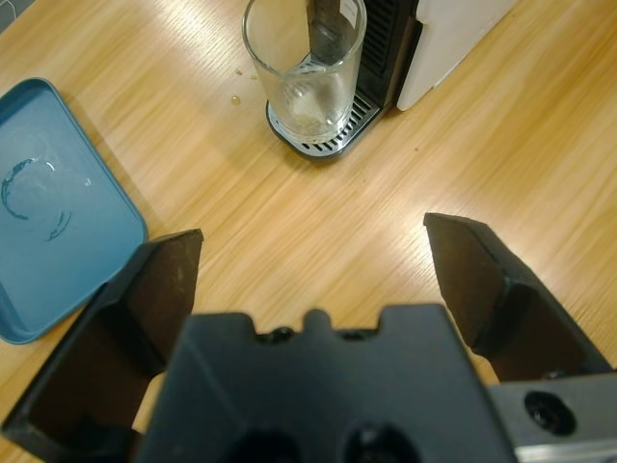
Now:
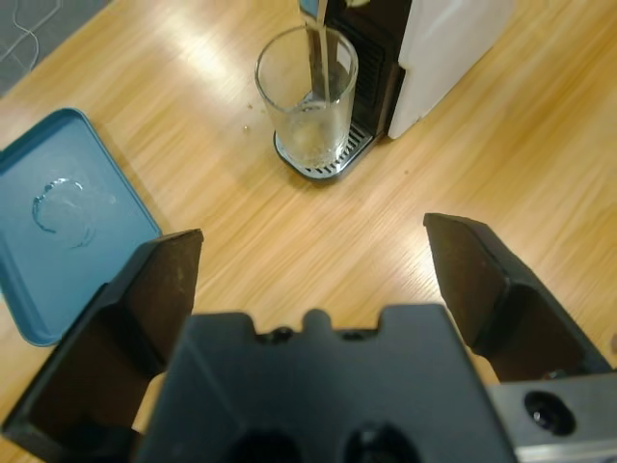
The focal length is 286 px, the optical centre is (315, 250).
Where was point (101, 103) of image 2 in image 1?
[72, 72]
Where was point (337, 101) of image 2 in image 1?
[341, 63]
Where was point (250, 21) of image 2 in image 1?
out of view
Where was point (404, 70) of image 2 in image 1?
[421, 25]
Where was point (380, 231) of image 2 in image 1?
[386, 217]
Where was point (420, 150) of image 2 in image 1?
[432, 125]
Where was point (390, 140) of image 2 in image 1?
[399, 112]
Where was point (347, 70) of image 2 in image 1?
[353, 25]
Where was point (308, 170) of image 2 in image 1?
[306, 146]
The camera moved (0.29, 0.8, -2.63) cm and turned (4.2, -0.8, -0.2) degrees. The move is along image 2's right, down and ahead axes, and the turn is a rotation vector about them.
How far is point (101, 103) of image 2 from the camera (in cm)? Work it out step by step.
Match in image 1: (72, 72)
Lens distortion: too large to triangulate
Depth ≈ 33.6 cm
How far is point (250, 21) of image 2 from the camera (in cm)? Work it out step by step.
Match in image 1: out of view, so can't triangulate
Depth ≈ 34.6 cm
